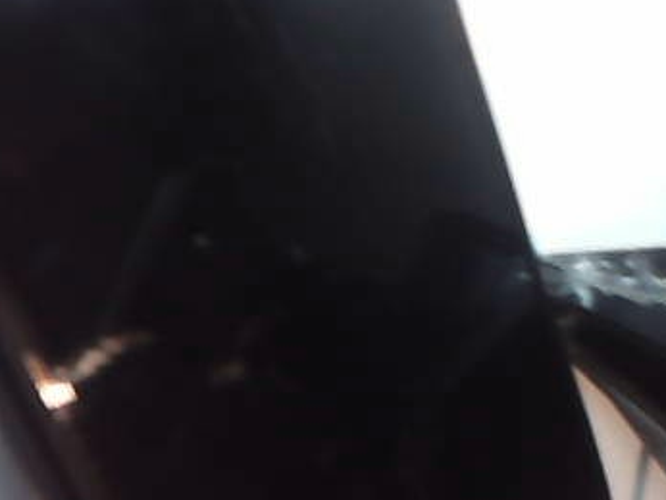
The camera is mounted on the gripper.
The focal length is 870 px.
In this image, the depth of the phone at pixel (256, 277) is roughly 10.8 cm.
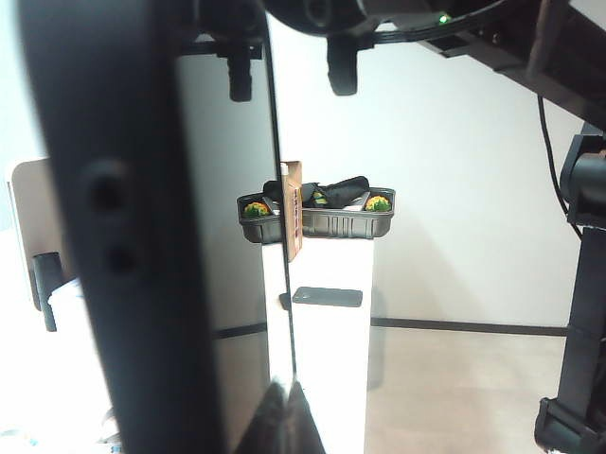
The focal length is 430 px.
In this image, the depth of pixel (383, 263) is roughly 229.2 cm.
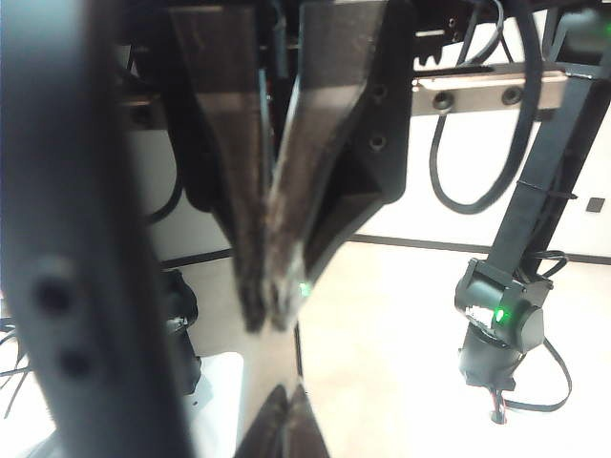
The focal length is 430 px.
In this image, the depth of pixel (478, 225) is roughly 233.4 cm.
